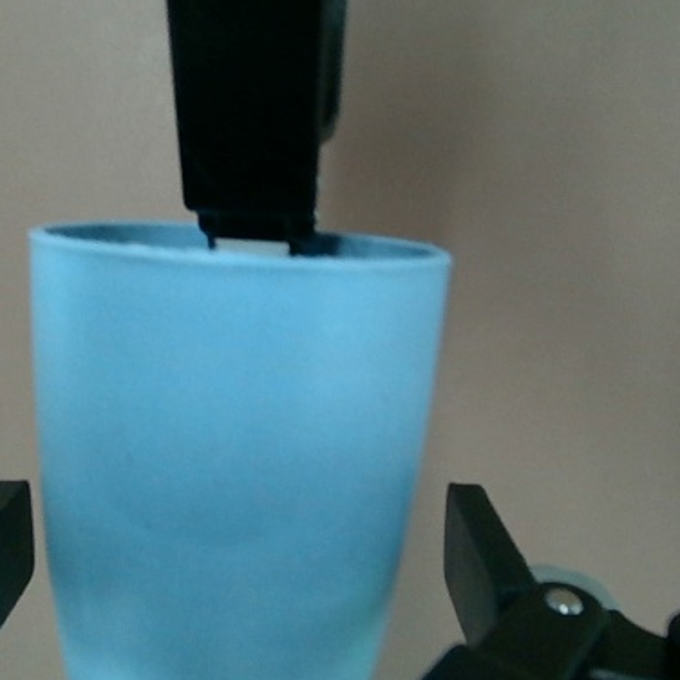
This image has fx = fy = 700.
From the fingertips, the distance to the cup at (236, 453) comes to 4 cm.
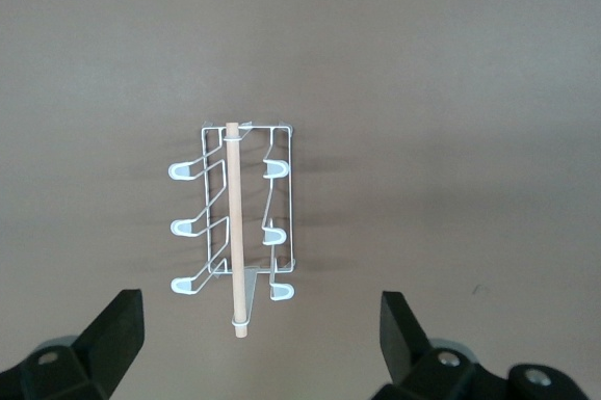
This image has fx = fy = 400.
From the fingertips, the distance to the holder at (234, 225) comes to 29 cm.
